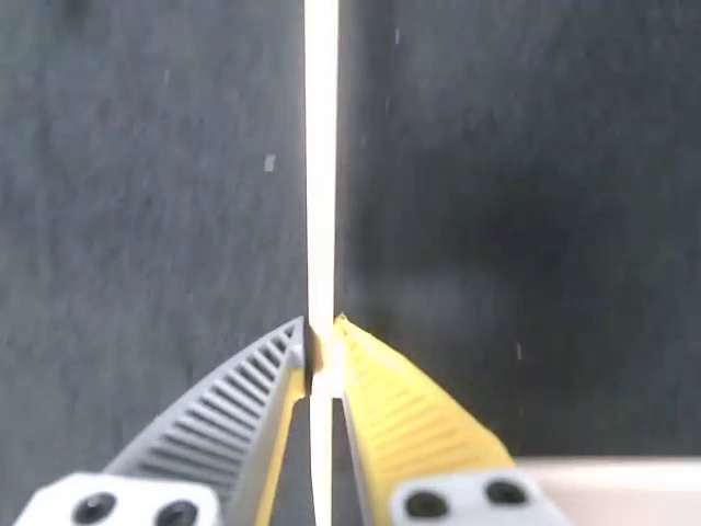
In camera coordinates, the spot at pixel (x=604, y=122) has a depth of 12.2 centimetres.
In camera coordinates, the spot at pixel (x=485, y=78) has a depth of 11.7 centimetres.
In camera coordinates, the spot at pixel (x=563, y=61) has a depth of 11.5 centimetres.
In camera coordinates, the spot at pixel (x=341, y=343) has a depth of 12.1 centimetres.
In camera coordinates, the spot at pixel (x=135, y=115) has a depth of 12.3 centimetres.
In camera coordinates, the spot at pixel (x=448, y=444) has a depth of 8.8 centimetres.
